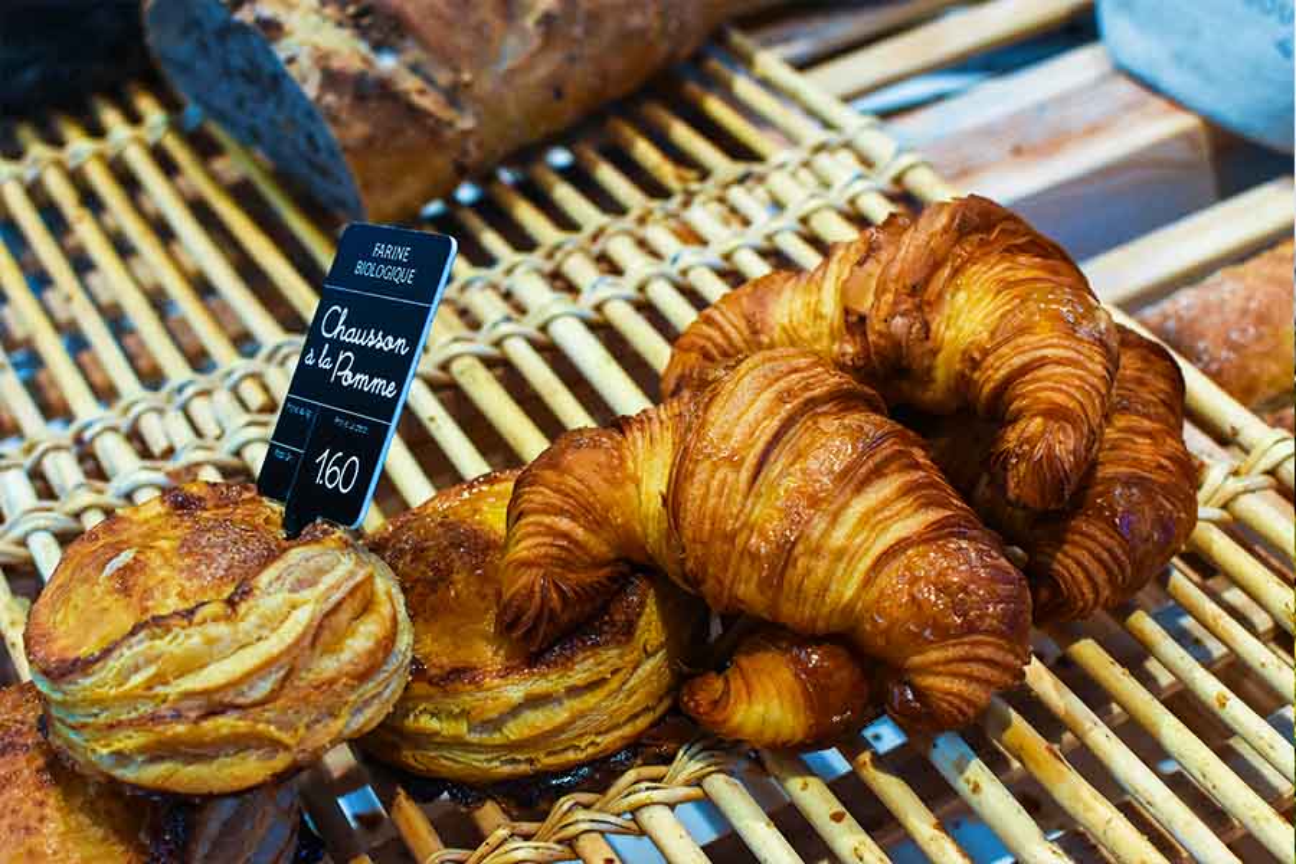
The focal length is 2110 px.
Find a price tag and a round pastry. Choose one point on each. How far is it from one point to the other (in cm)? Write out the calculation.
Price tag: pixel (354, 373), depth ≈ 57.2 cm
Round pastry: pixel (213, 644), depth ≈ 51.3 cm
Offset across the image ≈ 7.2 cm
Depth offset = 57.2 - 51.3 = 5.9 cm
Straight-line distance = sqrt(offset across the image^2 + depth offset^2) = sqrt(7.2^2 + 5.9^2) = 9.3 cm
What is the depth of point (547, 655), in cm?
56.2
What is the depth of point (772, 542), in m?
0.539
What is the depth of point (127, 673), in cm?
51.1
